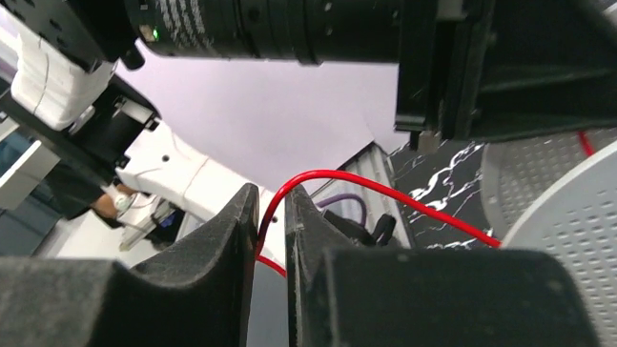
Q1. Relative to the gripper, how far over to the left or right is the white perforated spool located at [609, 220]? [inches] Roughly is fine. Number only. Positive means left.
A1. -4

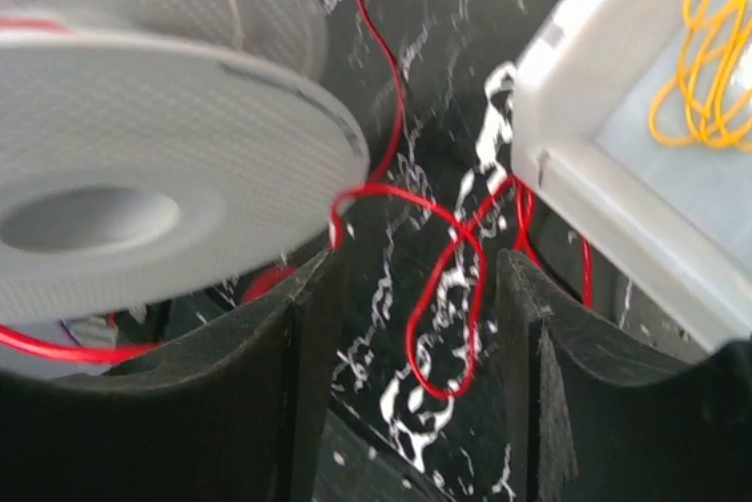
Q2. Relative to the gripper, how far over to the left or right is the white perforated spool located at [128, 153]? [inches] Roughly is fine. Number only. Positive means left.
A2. +3

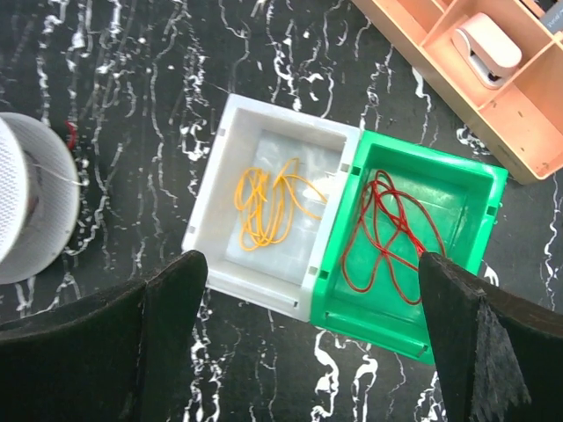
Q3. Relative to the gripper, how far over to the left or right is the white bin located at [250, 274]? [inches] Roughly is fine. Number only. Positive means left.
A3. +3

